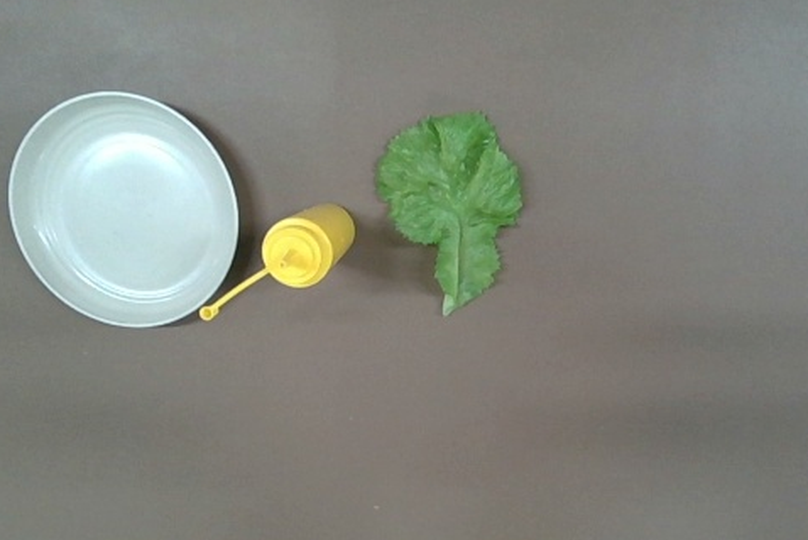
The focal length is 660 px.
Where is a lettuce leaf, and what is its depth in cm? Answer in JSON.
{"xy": [448, 185], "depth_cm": 54.8}
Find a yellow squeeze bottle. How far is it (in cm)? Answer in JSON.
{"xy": [310, 241], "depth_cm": 42.8}
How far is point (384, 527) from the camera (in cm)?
64.8
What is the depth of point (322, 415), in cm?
62.0
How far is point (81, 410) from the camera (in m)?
0.63
